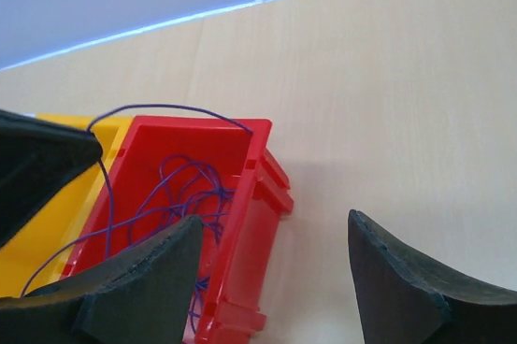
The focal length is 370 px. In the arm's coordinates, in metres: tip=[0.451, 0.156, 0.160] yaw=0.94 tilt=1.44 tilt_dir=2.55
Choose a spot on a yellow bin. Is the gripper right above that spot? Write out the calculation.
Yellow bin: pixel (57, 225)
Where the gripper would land: (344, 298)
Gap right in the picture ≈ -0.262 m
Gap up in the picture ≈ 0.082 m
Picture right, in the arm's axes = (cos(yaw), sin(yaw)) = (cos(0.94), sin(0.94)) = (0.590, 0.808)
Picture up, in the arm's axes = (-sin(yaw), cos(yaw)) = (-0.808, 0.590)
Move = gap right * picture right + gap up * picture up = -0.262 * (0.590, 0.808) + 0.082 * (-0.808, 0.590) = (-0.221, -0.163) m
New position = tip + move = (0.451, 0.156) + (-0.221, -0.163) = (0.230, -0.007) m
Distance to move = sqrt((-0.221)^2 + (-0.163)^2) = 0.275 m
Lined up (within 0.02 m)? 0.275 >= 0.02, so no
